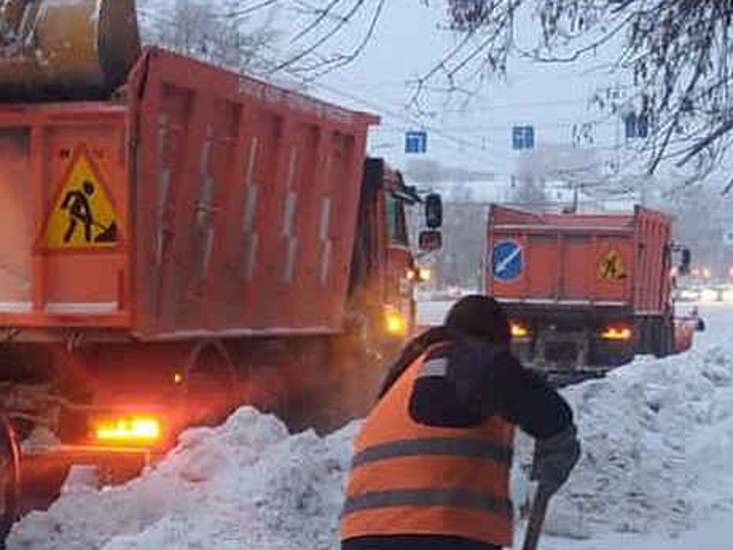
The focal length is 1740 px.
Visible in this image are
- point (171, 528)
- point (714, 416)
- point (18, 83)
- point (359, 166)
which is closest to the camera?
point (171, 528)

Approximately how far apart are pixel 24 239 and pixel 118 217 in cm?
70

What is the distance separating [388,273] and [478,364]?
1222 centimetres

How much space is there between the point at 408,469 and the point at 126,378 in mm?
7184

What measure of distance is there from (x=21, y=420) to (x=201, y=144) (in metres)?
2.36

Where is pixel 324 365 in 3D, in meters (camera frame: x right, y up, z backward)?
(-0.39, -0.84, -16.17)

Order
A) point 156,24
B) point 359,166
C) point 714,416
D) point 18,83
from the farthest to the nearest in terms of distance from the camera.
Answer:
point 156,24 → point 714,416 → point 359,166 → point 18,83

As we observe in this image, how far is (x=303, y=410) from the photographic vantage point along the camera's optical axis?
52.0ft

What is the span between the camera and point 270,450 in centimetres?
1164

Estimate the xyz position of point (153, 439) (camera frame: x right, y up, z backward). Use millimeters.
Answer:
(-1487, -1150, -12089)

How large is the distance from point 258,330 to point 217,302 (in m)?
0.96

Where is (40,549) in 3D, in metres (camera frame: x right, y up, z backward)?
(-1.94, -1.64, -10.21)

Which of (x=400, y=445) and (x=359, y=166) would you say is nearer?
(x=400, y=445)

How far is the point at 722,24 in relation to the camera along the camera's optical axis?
813 centimetres

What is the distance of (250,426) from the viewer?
39.3 ft

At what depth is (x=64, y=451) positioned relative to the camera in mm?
12108

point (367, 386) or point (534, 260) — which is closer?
point (367, 386)

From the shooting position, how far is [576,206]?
1574 inches

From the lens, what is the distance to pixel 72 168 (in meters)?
11.5

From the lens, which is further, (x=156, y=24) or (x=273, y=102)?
(x=156, y=24)

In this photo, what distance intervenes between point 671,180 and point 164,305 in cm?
385

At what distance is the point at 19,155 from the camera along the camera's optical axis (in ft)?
37.9

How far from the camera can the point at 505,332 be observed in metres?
5.35
